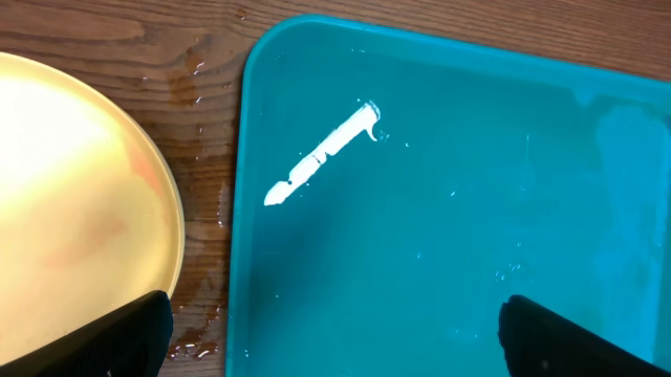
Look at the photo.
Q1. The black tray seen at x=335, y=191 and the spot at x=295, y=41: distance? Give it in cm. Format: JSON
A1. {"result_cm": null}

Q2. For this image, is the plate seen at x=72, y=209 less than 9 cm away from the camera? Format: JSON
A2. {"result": false}

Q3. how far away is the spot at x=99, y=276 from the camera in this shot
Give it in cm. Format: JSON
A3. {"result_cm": 19.8}

